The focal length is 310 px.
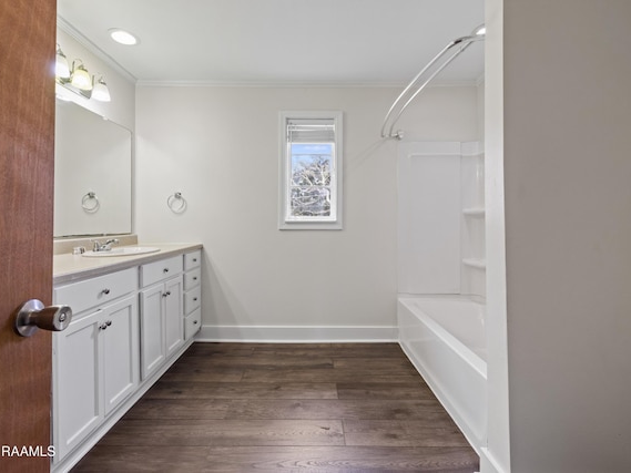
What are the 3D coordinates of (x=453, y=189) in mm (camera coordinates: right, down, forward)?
(1240, -421, 2773)

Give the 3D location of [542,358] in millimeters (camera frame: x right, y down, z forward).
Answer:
(715, 384, 971)

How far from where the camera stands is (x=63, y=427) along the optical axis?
3.97 ft

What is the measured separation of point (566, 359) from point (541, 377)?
94 mm

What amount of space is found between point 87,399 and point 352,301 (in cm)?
195

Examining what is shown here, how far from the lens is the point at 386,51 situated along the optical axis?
226cm

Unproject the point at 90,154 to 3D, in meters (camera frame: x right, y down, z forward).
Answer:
(-1.62, -0.59, 2.17)

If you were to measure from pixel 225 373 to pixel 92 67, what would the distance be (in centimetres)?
241

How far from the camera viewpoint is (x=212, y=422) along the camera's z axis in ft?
5.32

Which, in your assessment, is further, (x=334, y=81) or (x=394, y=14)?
(x=334, y=81)

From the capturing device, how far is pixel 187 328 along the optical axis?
7.90ft

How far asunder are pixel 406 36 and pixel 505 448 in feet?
7.61

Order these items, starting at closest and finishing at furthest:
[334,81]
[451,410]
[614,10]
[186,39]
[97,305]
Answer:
[614,10], [97,305], [451,410], [186,39], [334,81]

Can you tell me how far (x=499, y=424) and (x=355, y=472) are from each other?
0.66m

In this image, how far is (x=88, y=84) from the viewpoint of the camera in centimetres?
201

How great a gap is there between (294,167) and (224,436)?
2.09 meters

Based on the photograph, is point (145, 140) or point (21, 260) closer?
point (21, 260)

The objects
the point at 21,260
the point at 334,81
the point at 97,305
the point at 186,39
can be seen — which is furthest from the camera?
the point at 334,81

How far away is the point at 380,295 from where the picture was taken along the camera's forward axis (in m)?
2.76

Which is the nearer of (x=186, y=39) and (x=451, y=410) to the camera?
(x=451, y=410)

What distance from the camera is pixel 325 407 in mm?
1758

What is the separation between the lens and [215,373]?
2145 mm

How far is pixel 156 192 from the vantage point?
2.70 metres
